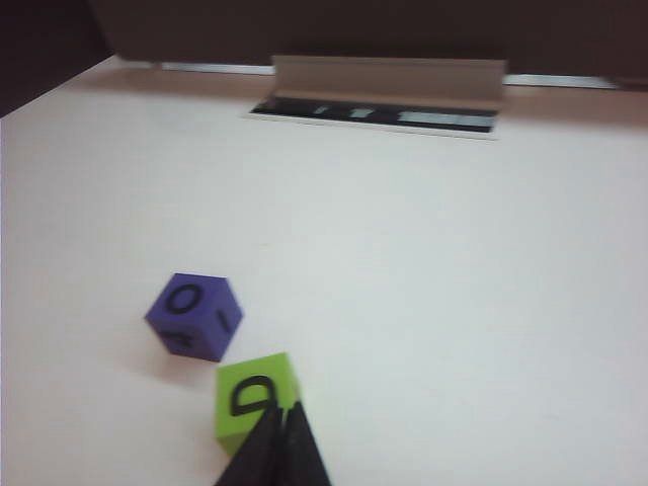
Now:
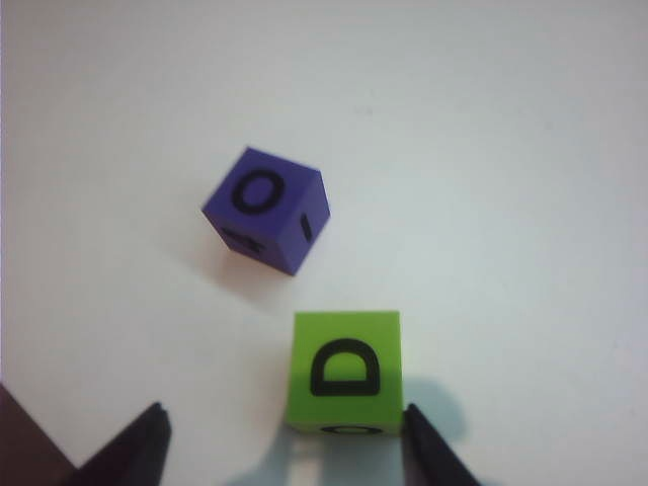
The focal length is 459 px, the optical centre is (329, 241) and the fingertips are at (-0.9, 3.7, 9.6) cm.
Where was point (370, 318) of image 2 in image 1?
[267, 360]
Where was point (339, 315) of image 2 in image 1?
[247, 363]
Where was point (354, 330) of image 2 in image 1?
[257, 369]
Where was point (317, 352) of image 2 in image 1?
[232, 389]
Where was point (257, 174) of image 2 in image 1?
[183, 287]
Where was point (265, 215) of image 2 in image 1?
[191, 311]
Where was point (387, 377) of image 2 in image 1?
[282, 392]
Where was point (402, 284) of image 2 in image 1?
[299, 349]
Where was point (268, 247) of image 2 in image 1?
[195, 336]
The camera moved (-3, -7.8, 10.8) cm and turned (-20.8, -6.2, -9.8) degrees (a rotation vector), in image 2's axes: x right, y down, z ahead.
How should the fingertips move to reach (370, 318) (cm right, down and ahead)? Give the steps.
Match in image 1: (267, 360)
Lens distortion: small
Corrected for the turn = (267, 360) rotated by (20.8, 6.2, 9.8) degrees = (314, 183)
Shift in y = 183 − 318 = -135 px
Pixels from centre = 183 − 241 = -58 px
Depth = (focal length × move down − pixels from centre × move ahead) ÷ shift = (459 × (-7.8) − (-58) × 10.8) ÷ (-135) = (-3580.2 − (-626.4)) ÷ (-135) = -2953.8 ÷ (-135) = 21.9 cm
Right of the camera = (x − centre x) × depth ÷ focal length = (370 − 329) × 21.9 ÷ 459 = 2.0 cm
Down from the camera = (y − centre y) × depth ÷ focal length = (318 − 241) × 21.9 ÷ 459 = 3.7 cm
From the fingertips = (right, down, depth) − fingertips = (2.0, 3.7, 21.9) − (-0.9, 3.7, 9.6) = (2.9, 0.0, 12.3) cm
Between the fingers? no
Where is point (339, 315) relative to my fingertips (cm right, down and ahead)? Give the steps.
Match in image 1: (247, 363)
Lens distortion: small
Corrected for the turn = (247, 363) rotated by (20.8, 6.2, 9.8) degrees = (294, 183)
Shift in y = 183 − 315 = -132 px
Pixels from centre = 183 − 241 = -58 px
Depth = (focal length × move down − pixels from centre × move ahead) ÷ shift = (459 × (-7.8) − (-58) × 10.8) ÷ (-132) = (-3580.2 − (-626.4)) ÷ (-132) = -2953.8 ÷ (-132) = 22.4 cm
Right of the camera = (x − centre x) × depth ÷ focal length = (339 − 329) × 22.4 ÷ 459 = 0.5 cm
Down from the camera = (y − centre y) × depth ÷ focal length = (315 − 241) × 22.4 ÷ 459 = 3.6 cm
From the fingertips = (right, down, depth) − fingertips = (0.5, 3.6, 22.4) − (-0.9, 3.7, 9.6) = (1.4, -0.1, 12.8) cm
Between the fingers? no
